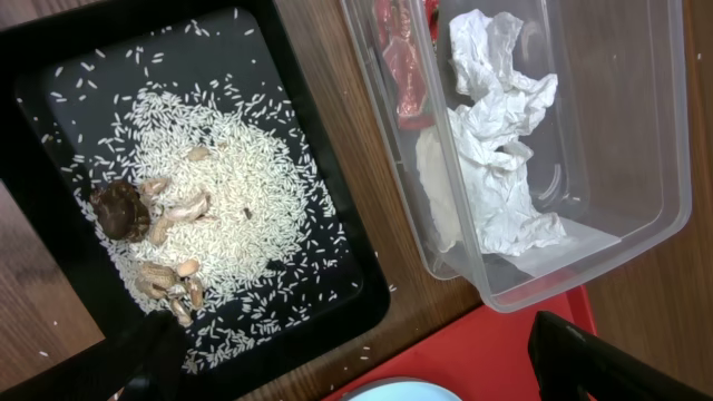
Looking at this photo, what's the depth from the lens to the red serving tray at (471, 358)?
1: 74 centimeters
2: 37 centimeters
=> 2
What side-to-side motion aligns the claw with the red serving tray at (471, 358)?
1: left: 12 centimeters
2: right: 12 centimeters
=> 2
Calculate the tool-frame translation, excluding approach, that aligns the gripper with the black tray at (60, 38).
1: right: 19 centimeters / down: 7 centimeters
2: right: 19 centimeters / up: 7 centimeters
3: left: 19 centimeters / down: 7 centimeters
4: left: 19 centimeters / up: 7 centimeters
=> 4
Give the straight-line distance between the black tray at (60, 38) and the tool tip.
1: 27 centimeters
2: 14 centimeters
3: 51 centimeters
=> 1
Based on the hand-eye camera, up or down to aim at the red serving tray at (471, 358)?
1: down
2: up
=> 1
